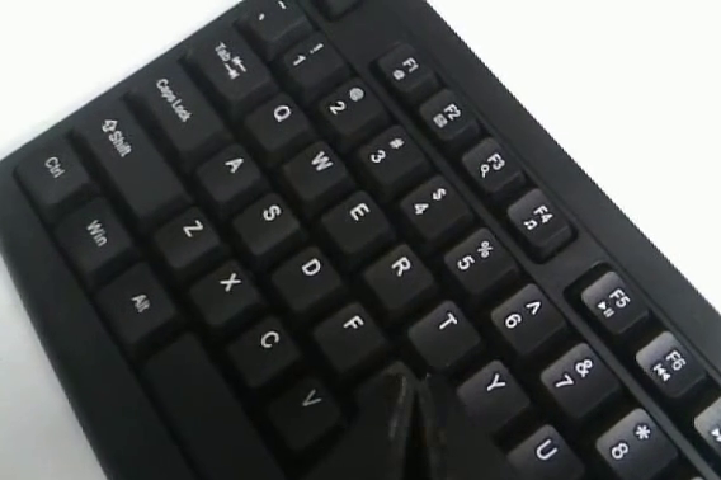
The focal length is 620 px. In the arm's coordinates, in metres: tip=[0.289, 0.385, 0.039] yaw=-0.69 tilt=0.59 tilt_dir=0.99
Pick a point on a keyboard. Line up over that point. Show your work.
Keyboard: pixel (314, 203)
Where the gripper would land: (418, 449)
Error right in the picture ~ -0.029 m
Error up in the picture ~ 0.063 m
Picture right, in the arm's axes = (cos(yaw), sin(yaw)) = (cos(-0.69), sin(-0.69)) = (0.771, -0.637)
Picture up, in the arm's axes = (-sin(yaw), cos(yaw)) = (0.637, 0.771)
Move = error right * picture right + error up * picture up = -0.029 * (0.771, -0.637) + 0.063 * (0.637, 0.771) = (0.018, 0.067) m
Goal = tip + move = (0.289, 0.385) + (0.018, 0.067) = (0.307, 0.452) m
Length of the move = sqrt(0.018**2 + 0.067**2) = 0.069 m
Lined up before the move (within 0.02 m)? 0.069 >= 0.02, so no
